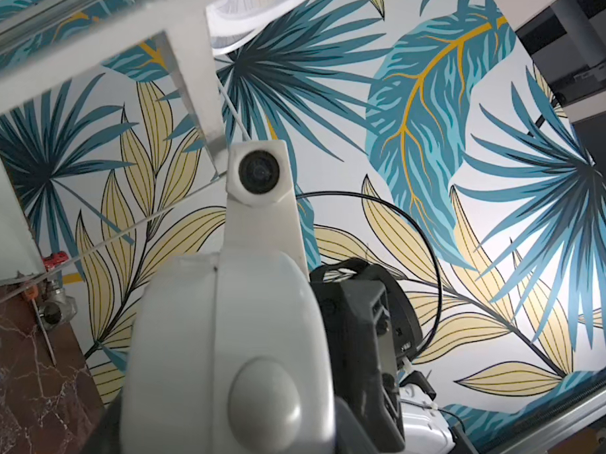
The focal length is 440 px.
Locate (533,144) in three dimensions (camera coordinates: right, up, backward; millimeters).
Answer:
(404, 147, -870)

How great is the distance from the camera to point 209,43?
4.46 inches

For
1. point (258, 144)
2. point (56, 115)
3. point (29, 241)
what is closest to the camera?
point (258, 144)

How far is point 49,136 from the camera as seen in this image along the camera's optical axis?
29.56 inches

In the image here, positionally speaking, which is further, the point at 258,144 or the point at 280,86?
the point at 280,86

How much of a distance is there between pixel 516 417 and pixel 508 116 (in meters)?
0.486

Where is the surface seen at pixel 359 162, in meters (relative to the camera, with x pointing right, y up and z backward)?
(0.097, 0.113, -0.827)

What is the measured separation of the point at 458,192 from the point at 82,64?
834 millimetres

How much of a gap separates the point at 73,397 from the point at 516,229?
2.544 feet

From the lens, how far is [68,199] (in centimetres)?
75.9

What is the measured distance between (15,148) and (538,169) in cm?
95.5

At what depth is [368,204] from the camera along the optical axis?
32.70 inches

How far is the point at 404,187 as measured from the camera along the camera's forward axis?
32.95 inches

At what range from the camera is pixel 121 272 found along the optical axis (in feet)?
2.547

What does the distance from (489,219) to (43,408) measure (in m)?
0.758

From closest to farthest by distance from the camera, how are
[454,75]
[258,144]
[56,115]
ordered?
[258,144], [56,115], [454,75]

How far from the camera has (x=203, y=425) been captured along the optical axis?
80mm

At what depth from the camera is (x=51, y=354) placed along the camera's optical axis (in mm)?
612

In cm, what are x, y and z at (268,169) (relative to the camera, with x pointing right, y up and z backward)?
(-1.9, 3.0, -23.6)

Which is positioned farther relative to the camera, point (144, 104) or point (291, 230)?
point (144, 104)

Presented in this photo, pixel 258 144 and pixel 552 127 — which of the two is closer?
pixel 258 144

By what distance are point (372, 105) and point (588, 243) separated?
434 mm

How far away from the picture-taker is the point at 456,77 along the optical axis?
84.9cm
